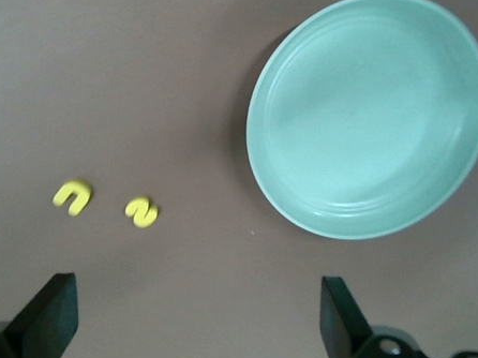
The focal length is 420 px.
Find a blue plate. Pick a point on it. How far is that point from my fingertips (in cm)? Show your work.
Where the fingertips would meet: at (202, 285), depth ~ 16.4 cm
Blue plate: at (371, 106), depth ~ 34.0 cm
Ahead = object depth - fingertip depth = 34.0 - 16.4 = 17.6 cm
Right of the fingertips ~ 12.7 cm
Down from the fingertips ~ -8.3 cm
Total distance = sqrt(ahead**2 + right**2 + down**2) = sqrt(17.6**2 + 12.7**2 + (-8.3)**2) = 23.2 cm
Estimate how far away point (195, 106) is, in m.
0.327
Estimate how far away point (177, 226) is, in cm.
35.5
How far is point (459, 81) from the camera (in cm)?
33.3
